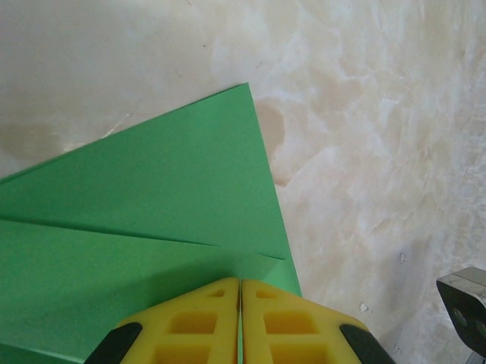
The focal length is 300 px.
Measure the sideways offset of the paper near (159,210) from the jaws.
[A] right: 2 centimetres
[B] left: 2 centimetres
Answer: [B] left: 2 centimetres
